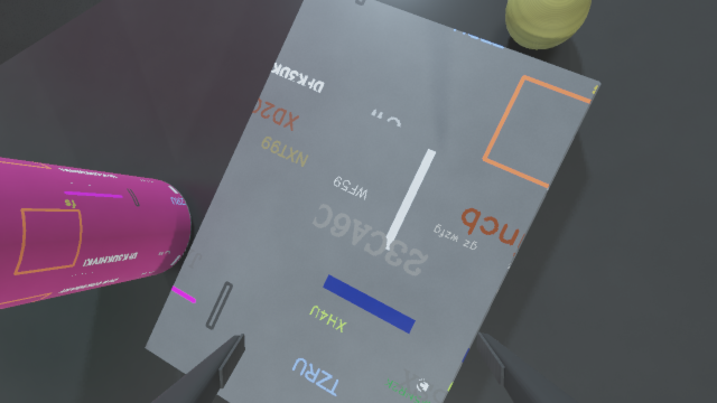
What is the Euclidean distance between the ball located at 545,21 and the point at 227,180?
7.3 in
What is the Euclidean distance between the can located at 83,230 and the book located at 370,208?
5.3 in
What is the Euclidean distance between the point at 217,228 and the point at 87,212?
2.3 in
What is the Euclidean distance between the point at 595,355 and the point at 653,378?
1.2 in
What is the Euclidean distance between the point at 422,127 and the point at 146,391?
9.9 in
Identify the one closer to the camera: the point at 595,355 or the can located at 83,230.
The can located at 83,230
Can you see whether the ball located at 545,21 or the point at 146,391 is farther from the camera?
The point at 146,391
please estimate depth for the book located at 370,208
7.1 in
